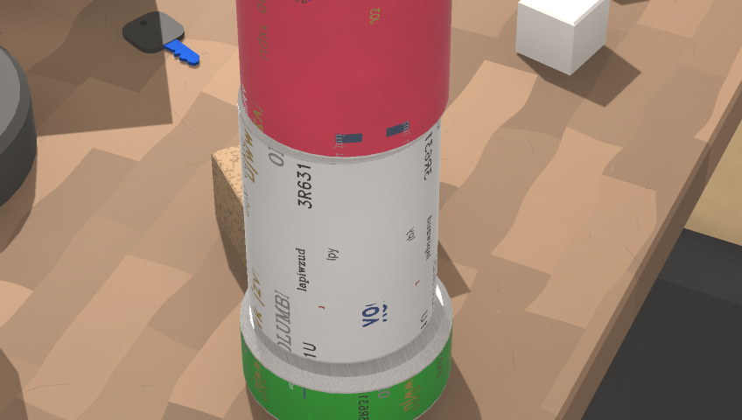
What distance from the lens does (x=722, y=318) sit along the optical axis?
1730 millimetres

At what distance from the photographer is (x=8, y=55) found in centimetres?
91.2

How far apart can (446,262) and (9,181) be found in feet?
0.646

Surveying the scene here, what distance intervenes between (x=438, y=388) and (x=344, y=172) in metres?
0.132

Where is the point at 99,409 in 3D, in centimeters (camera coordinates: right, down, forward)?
(-10.9, 8.0, 79.6)

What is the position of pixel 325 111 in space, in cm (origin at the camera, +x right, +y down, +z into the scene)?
(-1.5, -3.3, 66.8)

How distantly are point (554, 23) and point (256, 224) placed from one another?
260 mm

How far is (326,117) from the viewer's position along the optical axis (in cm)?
67.0

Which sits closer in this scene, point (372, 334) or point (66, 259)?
point (372, 334)

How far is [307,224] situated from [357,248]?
2.1 centimetres

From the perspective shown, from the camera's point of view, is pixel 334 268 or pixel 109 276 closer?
pixel 334 268

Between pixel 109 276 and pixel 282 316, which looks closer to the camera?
pixel 282 316

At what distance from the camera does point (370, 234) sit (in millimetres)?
718

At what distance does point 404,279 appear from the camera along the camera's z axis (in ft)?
2.438

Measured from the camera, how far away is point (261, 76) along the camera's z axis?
2.209 ft

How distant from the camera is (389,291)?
2.434 ft

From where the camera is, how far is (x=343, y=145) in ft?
2.223

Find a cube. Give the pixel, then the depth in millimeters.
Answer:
(561, 31), 941 millimeters
